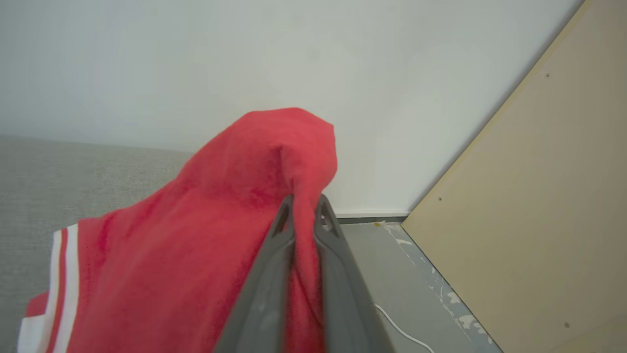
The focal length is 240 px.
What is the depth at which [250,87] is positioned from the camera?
46.6 centimetres

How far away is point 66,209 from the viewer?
215 millimetres

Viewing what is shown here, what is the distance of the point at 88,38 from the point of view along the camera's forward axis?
36.4cm

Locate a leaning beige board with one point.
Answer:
(529, 205)

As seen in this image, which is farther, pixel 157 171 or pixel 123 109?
pixel 123 109

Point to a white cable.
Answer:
(400,331)

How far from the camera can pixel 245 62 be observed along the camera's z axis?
435mm

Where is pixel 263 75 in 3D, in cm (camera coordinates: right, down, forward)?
(-9.2, -18.3, 45.4)

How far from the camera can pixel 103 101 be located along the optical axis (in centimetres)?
41.4

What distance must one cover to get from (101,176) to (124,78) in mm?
231

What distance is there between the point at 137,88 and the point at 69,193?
10.37 inches

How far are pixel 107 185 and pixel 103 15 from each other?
279 millimetres

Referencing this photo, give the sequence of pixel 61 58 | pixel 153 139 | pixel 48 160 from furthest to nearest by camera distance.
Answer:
pixel 153 139
pixel 61 58
pixel 48 160

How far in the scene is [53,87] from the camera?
37.7 centimetres

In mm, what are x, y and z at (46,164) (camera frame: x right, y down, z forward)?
(-291, -14, 251)

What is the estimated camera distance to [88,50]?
1.220 ft

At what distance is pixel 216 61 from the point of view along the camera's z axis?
42.8cm

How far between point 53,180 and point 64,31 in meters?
0.27

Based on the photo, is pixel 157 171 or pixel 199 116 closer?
pixel 157 171
